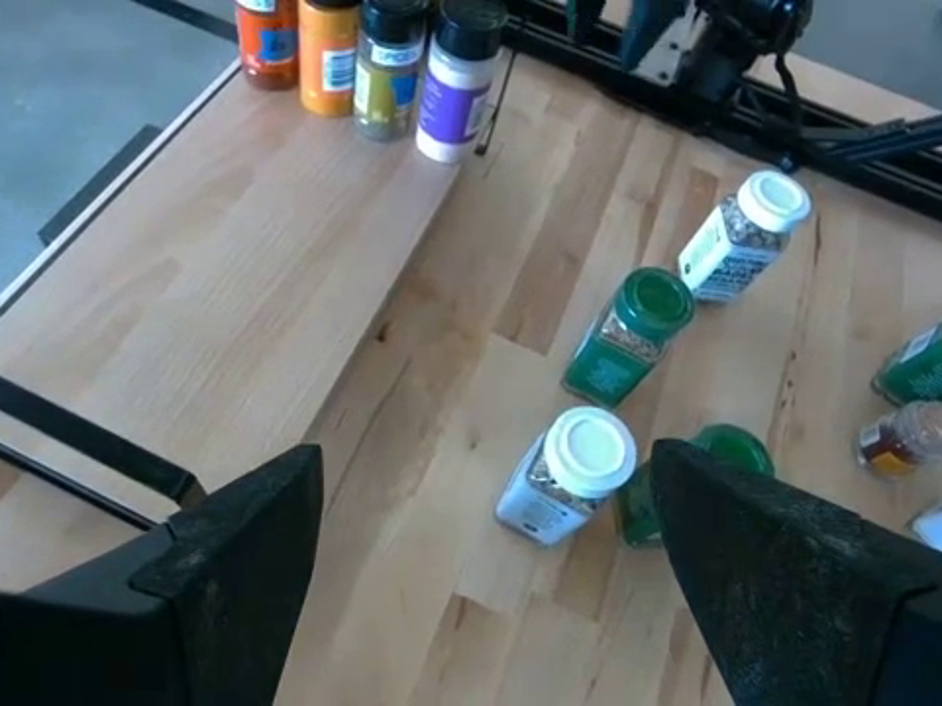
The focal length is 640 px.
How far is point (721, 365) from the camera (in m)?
0.487
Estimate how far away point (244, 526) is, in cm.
7.3
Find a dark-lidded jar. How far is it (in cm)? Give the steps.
Location: (646, 314)
Opposite edges: (598, 316), (659, 360)
Size in pixels = √((659 - 598)² + (360 - 316)²) = 75 px
Physical size ≈ 4.4 cm
Distance from the camera = focal length · physical size / size in pixels = 640 · 4.4 / 75 = 37.5 cm
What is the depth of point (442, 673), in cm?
35.7
